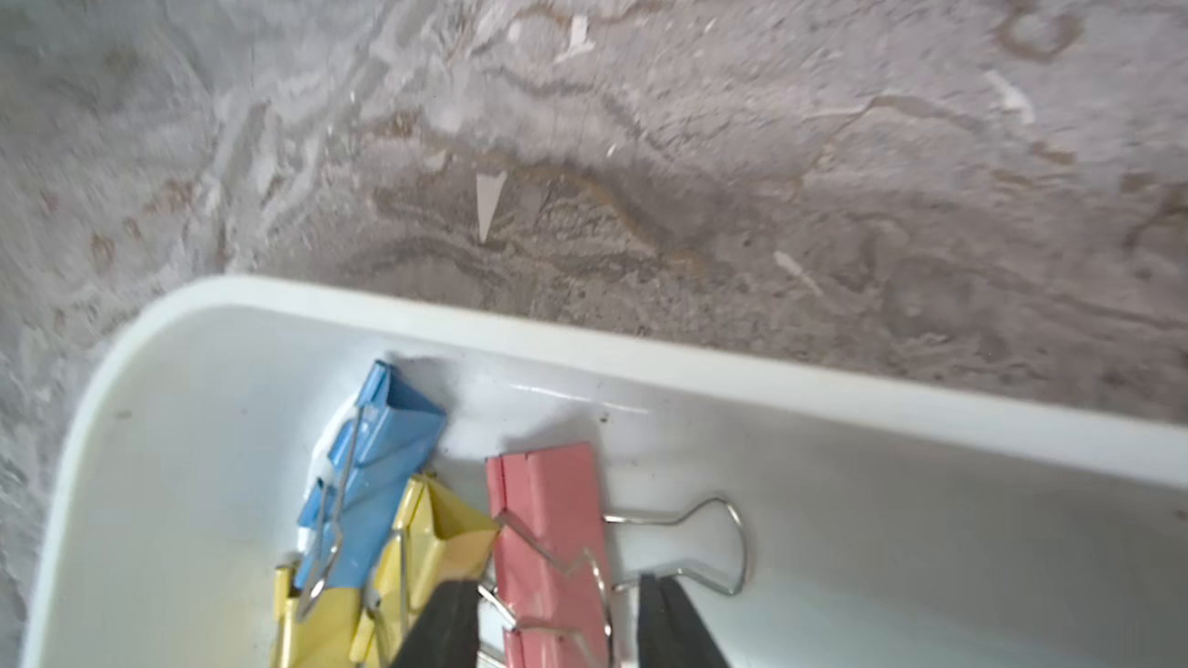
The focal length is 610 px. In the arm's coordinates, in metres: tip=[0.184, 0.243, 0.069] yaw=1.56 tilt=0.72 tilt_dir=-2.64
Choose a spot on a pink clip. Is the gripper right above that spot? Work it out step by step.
Pink clip: pixel (544, 508)
Spot straight below the gripper: (660, 524)
Offset right in the image ≈ -0.024 m
Offset up in the image ≈ 0.005 m
Image right, in the arm's axes = (cos(yaw), sin(yaw)) = (cos(1.56), sin(1.56)) = (0.011, 1.000)
Image up, in the arm's axes = (-sin(yaw), cos(yaw)) = (-1.000, 0.011)
Move = offset right × image right + offset up × image up = -0.024 × (0.011, 1.000) + 0.005 × (-1.000, 0.011) = (-0.005, -0.024) m
Target = tip + move = (0.184, 0.243) + (-0.005, -0.024) = (0.179, 0.219) m
Distance to move = √((-0.005)² + (-0.024)²) = 0.025 m
Lined up (within 0.02 m)? 0.025 ≥ 0.02, so no
